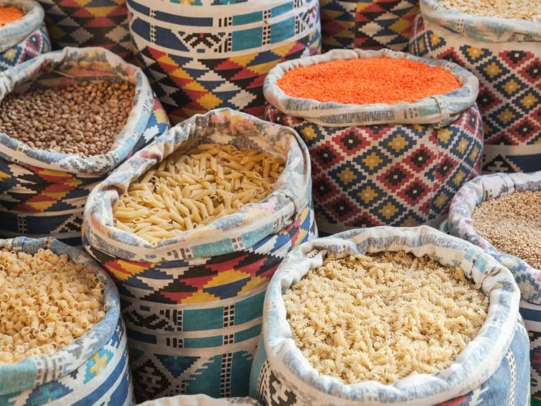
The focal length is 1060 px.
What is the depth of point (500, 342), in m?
1.419
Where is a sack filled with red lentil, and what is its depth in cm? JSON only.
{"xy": [379, 133], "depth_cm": 175.4}
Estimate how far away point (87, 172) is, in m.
1.730
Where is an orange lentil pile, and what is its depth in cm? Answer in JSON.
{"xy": [368, 81], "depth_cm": 188.6}
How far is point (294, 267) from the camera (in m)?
1.555
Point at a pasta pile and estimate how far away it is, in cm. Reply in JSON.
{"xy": [383, 315], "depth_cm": 149.0}
